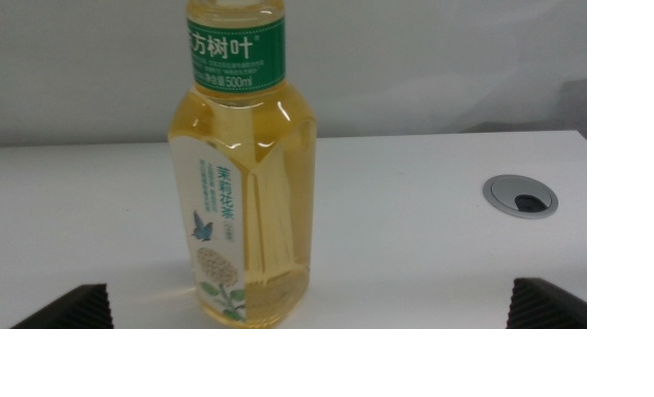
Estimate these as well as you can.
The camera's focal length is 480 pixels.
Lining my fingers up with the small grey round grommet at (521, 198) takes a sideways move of 0.174 m right.
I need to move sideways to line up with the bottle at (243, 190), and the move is 0.026 m left.
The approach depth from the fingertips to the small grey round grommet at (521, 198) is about 0.253 m.
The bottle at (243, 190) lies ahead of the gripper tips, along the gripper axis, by 0.093 m.
